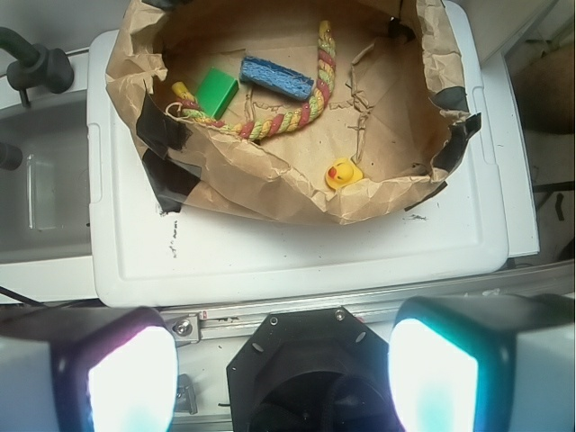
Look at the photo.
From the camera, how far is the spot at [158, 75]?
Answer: 203 mm
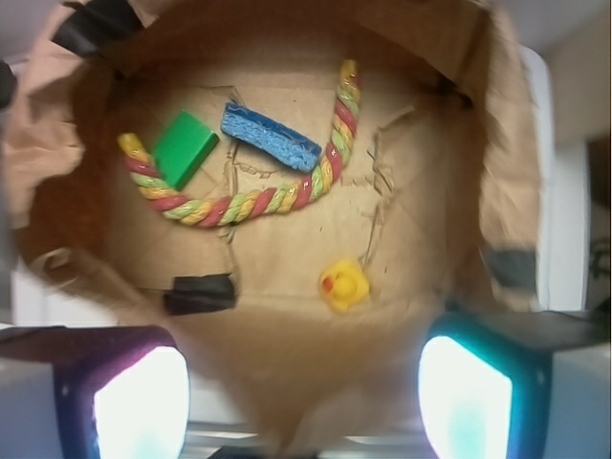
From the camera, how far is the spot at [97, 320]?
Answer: 229 mm
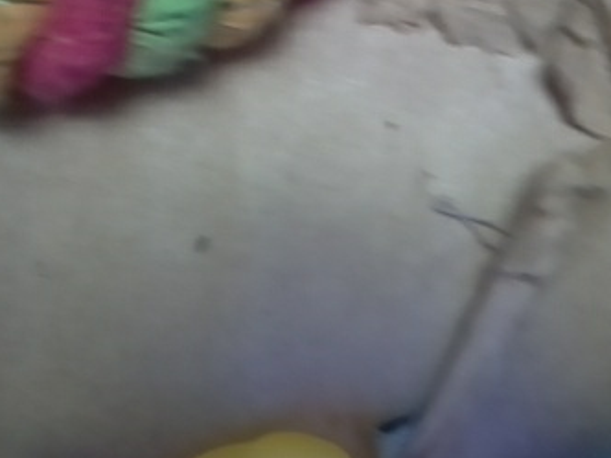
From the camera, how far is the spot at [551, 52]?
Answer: 77 mm
